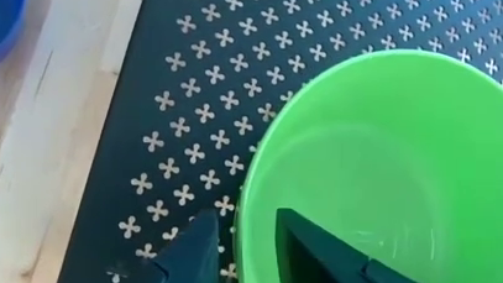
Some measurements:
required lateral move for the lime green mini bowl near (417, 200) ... Right.
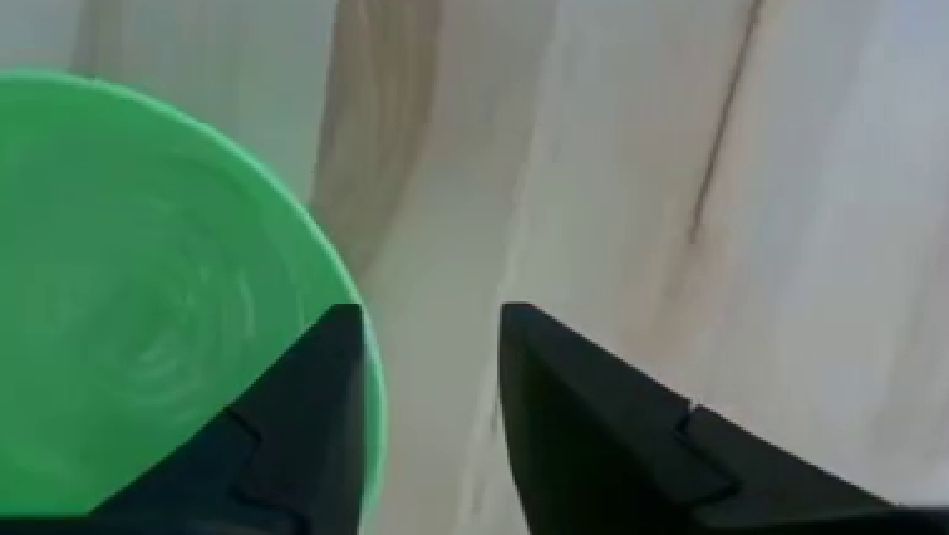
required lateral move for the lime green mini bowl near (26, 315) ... Left.
